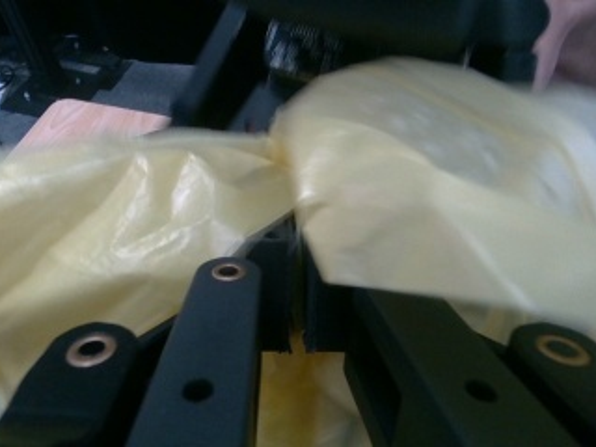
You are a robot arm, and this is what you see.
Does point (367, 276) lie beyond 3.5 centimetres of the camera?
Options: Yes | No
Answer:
Yes
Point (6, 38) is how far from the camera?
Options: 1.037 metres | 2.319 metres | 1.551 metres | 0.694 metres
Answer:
1.551 metres
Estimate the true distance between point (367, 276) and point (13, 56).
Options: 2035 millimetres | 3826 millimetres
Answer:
2035 millimetres
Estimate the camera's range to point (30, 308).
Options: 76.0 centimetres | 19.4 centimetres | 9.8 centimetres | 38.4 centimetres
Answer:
9.8 centimetres
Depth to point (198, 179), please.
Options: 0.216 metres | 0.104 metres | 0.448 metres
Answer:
0.104 metres
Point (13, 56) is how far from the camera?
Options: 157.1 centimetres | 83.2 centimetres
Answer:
157.1 centimetres
